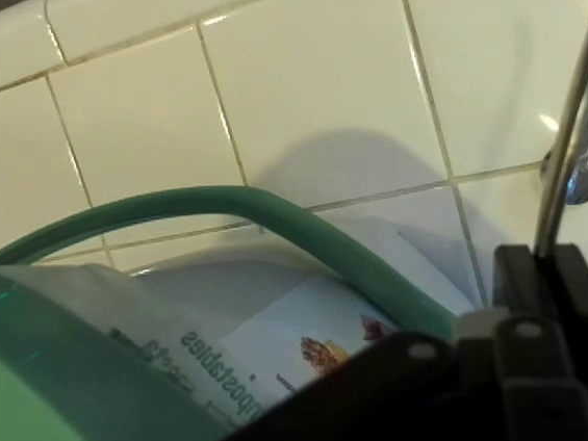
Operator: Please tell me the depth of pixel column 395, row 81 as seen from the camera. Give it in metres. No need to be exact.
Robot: 0.34 m
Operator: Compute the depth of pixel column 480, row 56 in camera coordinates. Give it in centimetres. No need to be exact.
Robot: 32 cm
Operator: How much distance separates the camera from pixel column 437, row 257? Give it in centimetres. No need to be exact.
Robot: 36 cm
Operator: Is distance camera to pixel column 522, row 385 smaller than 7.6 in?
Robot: yes
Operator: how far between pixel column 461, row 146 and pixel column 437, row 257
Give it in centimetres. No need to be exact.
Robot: 6 cm
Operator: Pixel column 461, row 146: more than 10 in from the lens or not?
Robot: yes
